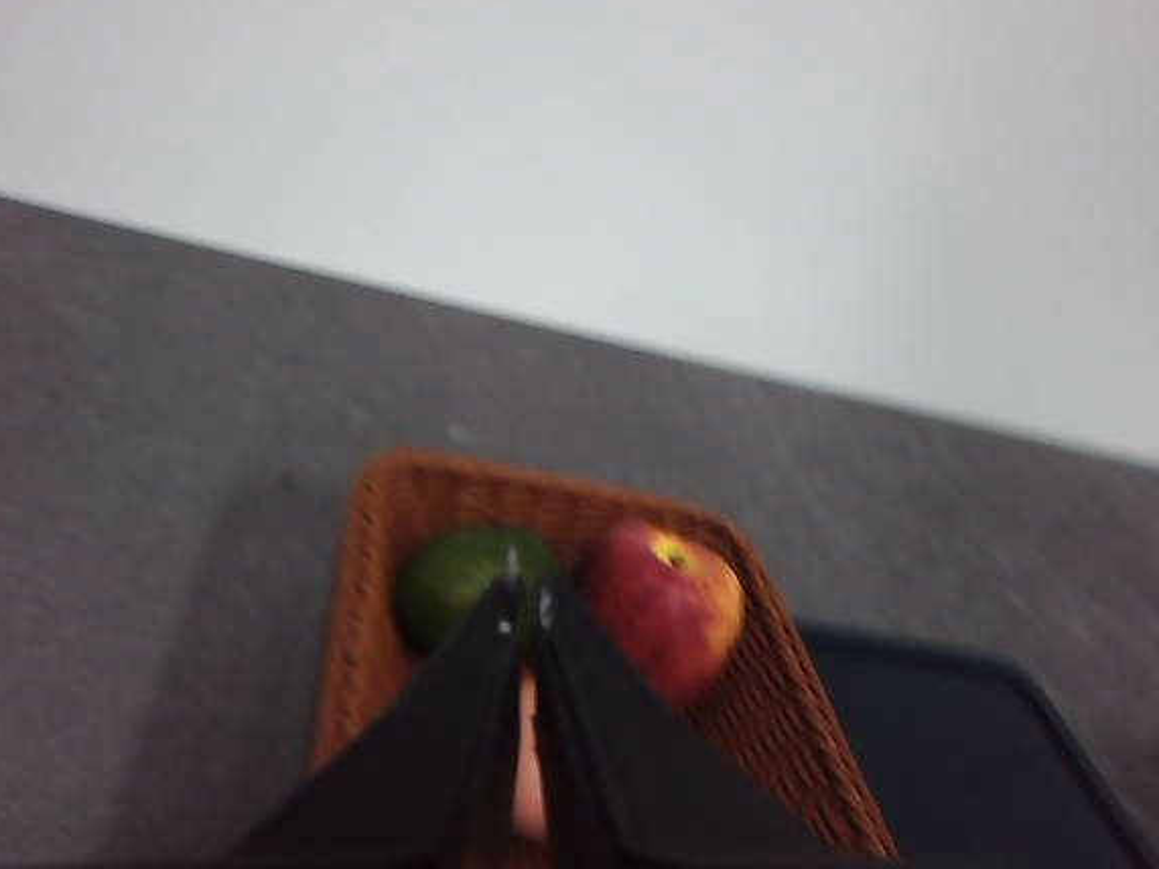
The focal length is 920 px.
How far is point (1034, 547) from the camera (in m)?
0.690
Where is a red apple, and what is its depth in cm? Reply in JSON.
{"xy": [664, 593], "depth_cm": 37.7}
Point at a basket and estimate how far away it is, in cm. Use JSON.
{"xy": [768, 715], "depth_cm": 38.0}
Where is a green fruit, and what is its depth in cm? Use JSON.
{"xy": [439, 583], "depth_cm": 37.5}
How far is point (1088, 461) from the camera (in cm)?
87.8
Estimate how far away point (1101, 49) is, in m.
0.694
